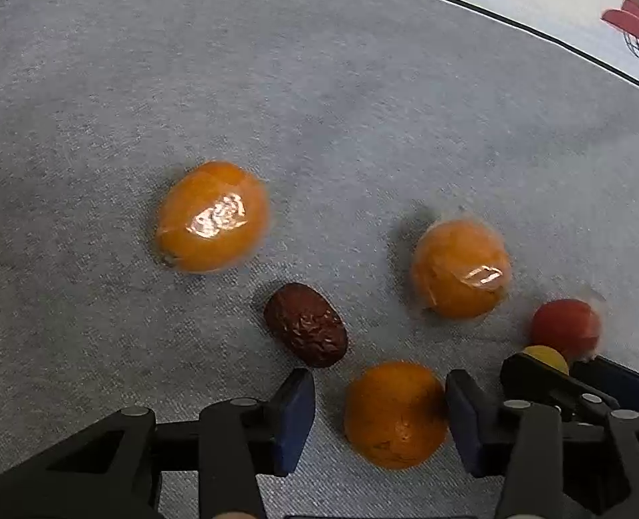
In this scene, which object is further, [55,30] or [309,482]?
[55,30]

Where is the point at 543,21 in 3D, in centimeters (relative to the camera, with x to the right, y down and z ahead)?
(14.8, -16.4, 28.6)

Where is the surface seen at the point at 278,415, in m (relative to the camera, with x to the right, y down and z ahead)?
(-0.010, 0.034, 0.105)

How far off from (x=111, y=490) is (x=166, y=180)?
14.0 cm

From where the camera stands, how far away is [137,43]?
0.203 meters

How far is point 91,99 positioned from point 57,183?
40mm

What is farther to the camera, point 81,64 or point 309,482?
point 81,64

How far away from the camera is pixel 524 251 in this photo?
0.223m

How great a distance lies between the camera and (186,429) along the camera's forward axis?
0.098 metres

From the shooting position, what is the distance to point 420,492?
0.577 ft

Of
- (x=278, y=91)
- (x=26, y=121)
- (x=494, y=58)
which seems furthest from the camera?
(x=494, y=58)

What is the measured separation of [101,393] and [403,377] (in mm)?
104

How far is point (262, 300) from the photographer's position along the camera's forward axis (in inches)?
7.25

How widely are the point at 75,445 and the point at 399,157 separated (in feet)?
0.594

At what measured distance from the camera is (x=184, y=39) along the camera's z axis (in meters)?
0.210

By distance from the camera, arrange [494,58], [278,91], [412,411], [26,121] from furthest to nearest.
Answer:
[494,58]
[278,91]
[26,121]
[412,411]

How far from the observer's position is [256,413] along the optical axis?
0.105 metres

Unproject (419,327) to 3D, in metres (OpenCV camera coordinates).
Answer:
(0.040, 0.028, 0.198)

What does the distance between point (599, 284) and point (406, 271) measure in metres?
0.113

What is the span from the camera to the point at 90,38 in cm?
19.7

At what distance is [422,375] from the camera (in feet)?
0.520

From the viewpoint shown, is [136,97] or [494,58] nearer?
[136,97]

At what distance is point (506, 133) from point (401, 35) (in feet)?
0.255
